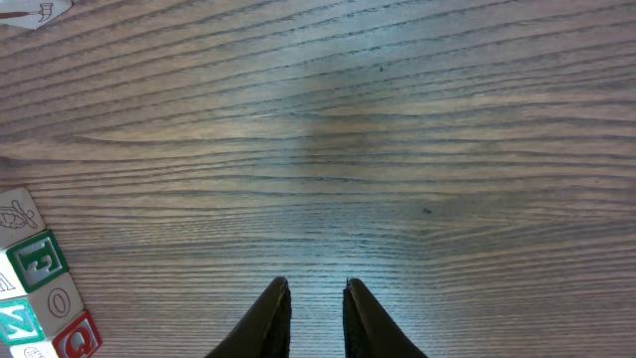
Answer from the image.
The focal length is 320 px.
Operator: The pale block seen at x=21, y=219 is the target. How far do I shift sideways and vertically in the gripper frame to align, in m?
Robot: left: 0.182 m, down: 0.034 m
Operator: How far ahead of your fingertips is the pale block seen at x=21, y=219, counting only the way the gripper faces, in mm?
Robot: 95 mm
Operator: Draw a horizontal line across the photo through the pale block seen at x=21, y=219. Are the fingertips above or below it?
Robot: below
